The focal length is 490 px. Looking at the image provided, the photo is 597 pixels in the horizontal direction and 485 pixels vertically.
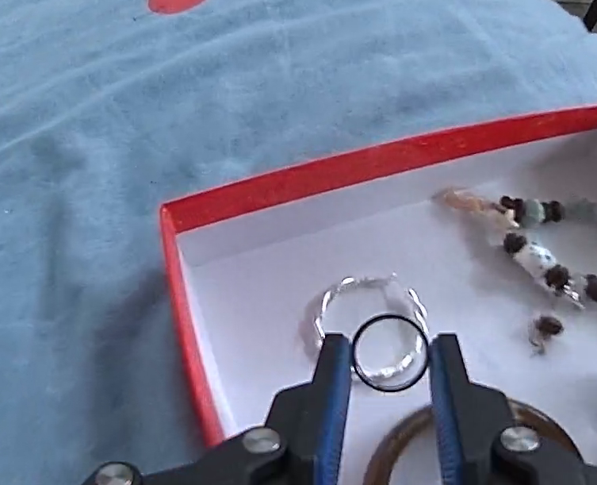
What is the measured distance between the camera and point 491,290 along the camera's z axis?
17.6cm

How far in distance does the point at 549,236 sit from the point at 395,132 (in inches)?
3.43

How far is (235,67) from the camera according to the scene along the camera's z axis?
252 mm

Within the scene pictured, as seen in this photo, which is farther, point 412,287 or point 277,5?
point 277,5

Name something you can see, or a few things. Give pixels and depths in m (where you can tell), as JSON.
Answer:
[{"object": "red box", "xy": [367, 163], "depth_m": 0.171}, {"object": "thin black ring", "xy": [391, 353]}, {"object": "beaded bracelet", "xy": [589, 254]}, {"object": "twisted silver bangle", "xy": [319, 313]}]

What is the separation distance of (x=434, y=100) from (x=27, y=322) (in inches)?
8.52

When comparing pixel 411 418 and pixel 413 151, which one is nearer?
pixel 411 418

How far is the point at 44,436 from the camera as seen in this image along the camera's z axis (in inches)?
5.69

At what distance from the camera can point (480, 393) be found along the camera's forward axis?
0.296ft

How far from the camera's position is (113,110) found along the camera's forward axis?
0.235m

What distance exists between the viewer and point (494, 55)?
0.857ft

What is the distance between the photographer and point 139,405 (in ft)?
0.499

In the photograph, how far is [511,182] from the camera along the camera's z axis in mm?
198

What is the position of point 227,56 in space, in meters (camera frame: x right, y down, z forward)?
(-0.043, -0.103, 0.259)

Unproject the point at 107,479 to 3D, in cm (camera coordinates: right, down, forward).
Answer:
(-3.5, 4.1, 7.4)

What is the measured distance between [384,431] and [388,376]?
1.9cm

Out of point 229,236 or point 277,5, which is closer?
point 229,236

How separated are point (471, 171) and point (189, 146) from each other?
5.00 inches
